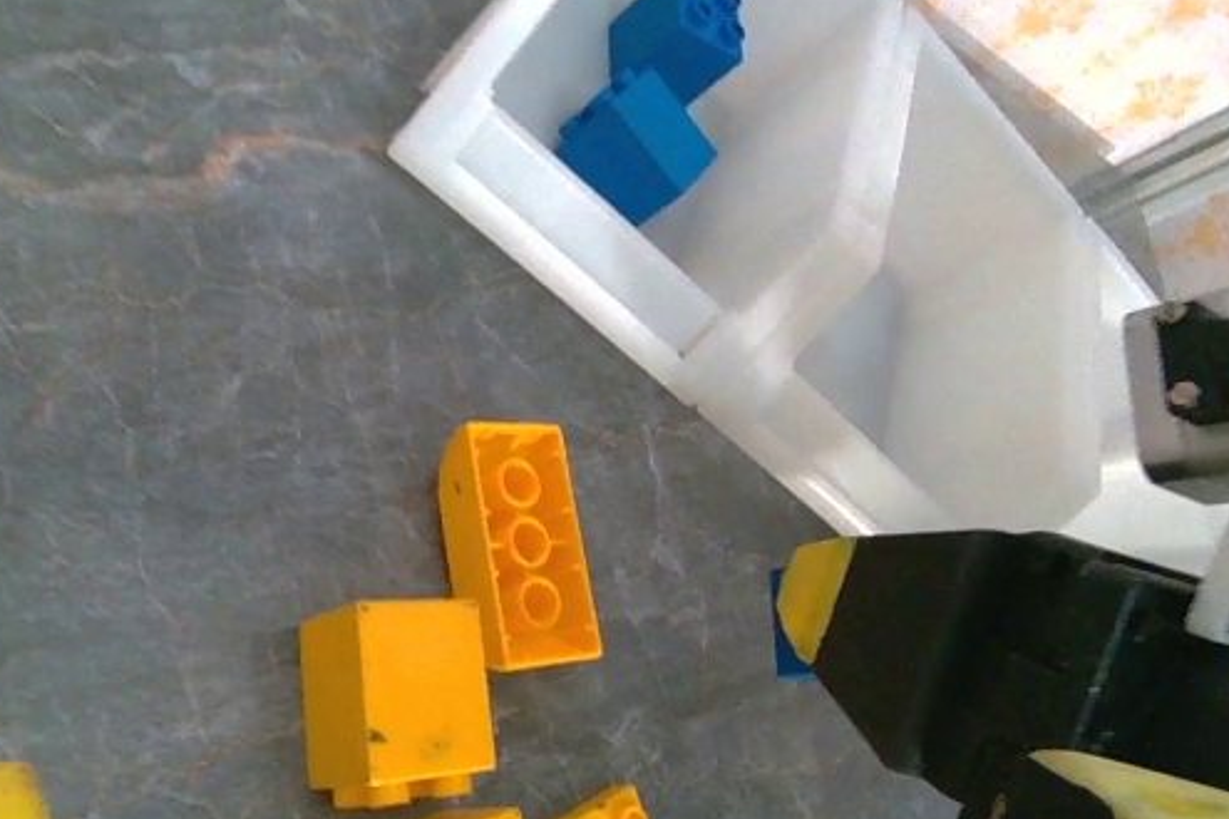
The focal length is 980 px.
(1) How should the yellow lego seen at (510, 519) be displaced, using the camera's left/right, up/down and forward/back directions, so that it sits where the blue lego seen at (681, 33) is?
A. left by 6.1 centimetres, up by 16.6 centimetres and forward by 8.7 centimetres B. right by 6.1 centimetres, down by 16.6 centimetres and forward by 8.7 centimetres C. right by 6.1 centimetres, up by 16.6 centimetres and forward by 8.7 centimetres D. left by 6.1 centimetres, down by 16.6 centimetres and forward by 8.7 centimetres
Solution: C
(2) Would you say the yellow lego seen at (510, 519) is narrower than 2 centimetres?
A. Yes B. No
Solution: B
